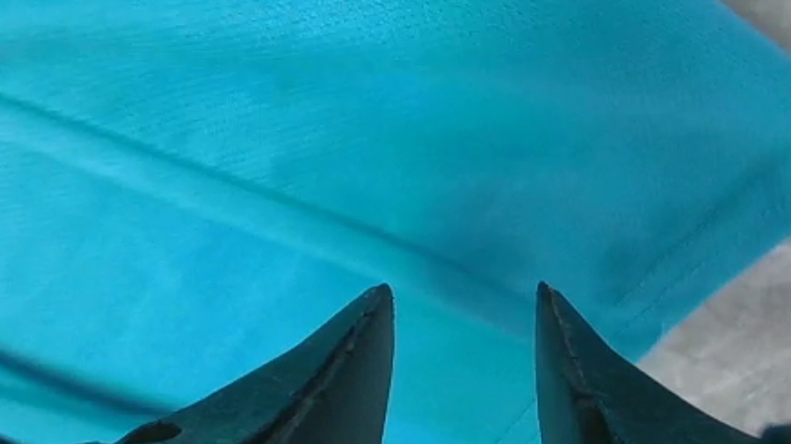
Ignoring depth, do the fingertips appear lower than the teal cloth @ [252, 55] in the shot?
yep
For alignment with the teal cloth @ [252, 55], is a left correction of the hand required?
yep
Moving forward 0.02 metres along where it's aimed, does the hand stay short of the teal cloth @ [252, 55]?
yep
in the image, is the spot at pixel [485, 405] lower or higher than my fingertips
lower
